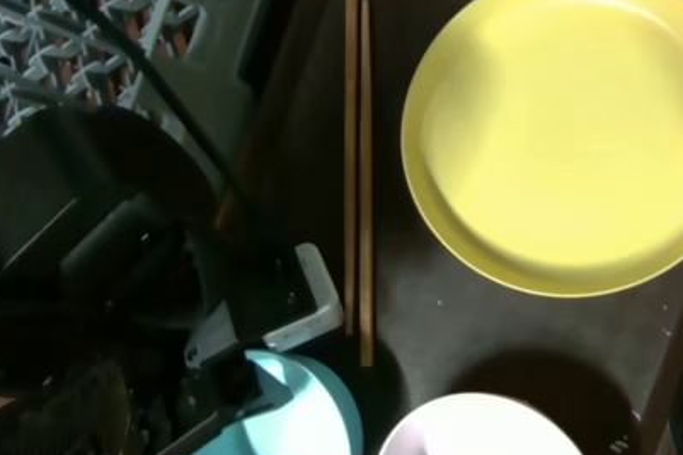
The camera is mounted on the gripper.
Horizontally, the black tray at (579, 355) is offset from the gripper to the right.
The z-distance from the camera to the black tray is 31 cm.
